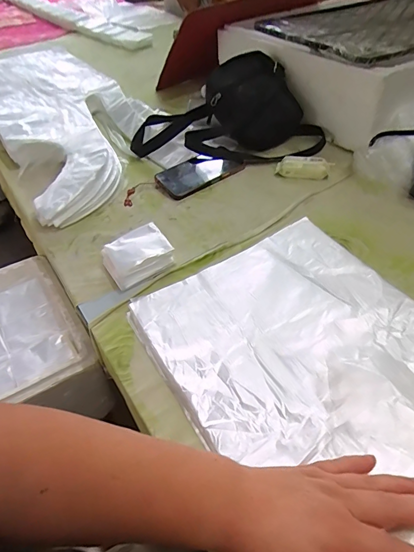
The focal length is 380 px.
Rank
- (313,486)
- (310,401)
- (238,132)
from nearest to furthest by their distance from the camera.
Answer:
(313,486) < (310,401) < (238,132)

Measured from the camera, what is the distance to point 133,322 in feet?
1.65

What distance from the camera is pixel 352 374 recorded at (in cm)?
37.6

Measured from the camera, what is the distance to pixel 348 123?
72.3 centimetres

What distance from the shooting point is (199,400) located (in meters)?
0.41

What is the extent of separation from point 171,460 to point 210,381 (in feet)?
0.44

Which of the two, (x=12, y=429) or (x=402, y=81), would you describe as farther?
(x=402, y=81)

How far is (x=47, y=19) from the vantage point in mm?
1586

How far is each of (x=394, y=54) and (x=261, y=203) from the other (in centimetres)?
33.2

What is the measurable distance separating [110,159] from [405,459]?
0.65 meters

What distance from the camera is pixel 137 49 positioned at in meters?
1.35

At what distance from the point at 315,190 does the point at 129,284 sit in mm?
360

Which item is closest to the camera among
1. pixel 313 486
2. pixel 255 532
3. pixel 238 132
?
pixel 255 532

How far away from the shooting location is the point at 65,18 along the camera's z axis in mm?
1461

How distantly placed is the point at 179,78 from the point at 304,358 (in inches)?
35.39

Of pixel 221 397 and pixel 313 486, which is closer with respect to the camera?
pixel 313 486

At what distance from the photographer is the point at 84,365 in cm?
52.3

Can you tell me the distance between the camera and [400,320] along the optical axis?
46.0 cm

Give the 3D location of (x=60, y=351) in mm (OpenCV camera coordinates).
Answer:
(-211, 109, 553)

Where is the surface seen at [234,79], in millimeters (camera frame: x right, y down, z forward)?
(56, -394, 767)

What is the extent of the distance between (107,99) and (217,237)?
1.929 ft

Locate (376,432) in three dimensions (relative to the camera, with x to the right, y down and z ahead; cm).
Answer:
(16.5, 15.2, 37.4)
